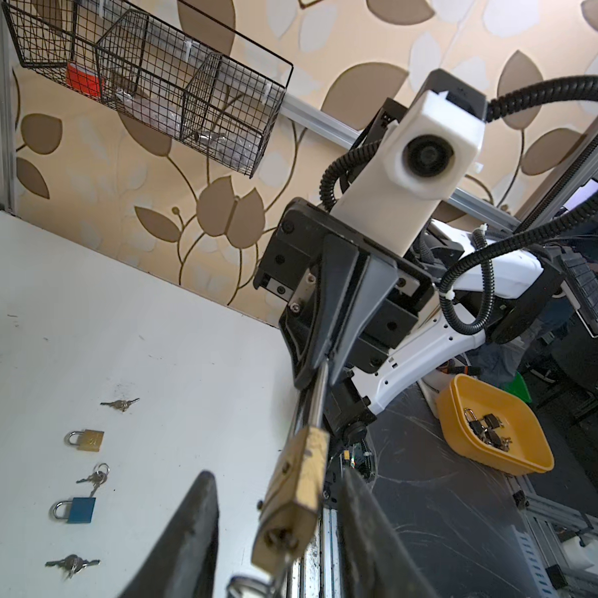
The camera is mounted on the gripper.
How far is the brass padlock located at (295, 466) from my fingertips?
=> Approx. 0.9cm
